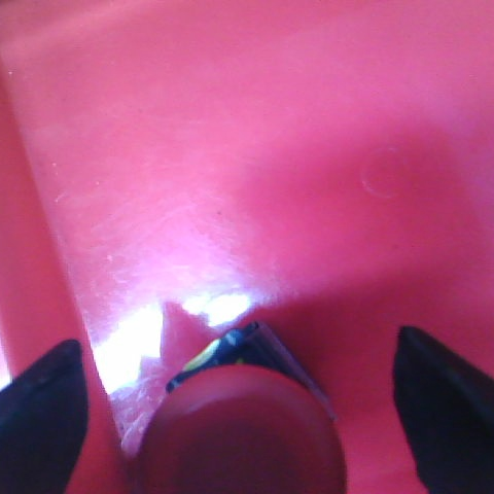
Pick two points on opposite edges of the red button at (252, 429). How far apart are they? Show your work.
Actual size ~ 3.3 cm
Opposite edges: (147, 429), (336, 429)
Size in pixels = 336 - 147 = 189 px
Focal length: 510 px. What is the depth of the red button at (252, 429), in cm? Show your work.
Depth = focal length * actual size / size in pixels = 510 * 3.3 / 189 = 8.9 cm
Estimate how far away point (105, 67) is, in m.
0.177
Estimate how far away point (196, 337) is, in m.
0.168
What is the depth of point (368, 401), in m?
0.162
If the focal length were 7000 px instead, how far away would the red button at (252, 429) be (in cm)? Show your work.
Depth = focal length * actual size / size in pixels = 7000 * 3.3 / 189 = 122.2 cm
